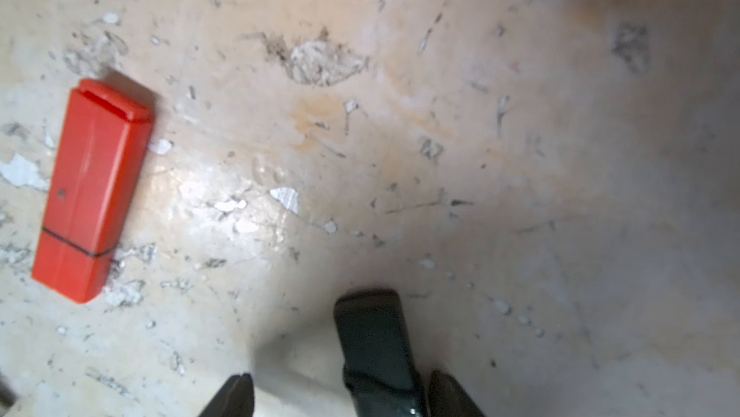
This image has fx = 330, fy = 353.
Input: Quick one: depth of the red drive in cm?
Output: Close to 7.5 centimetres.
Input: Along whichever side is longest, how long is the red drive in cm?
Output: Probably 5.4 centimetres.
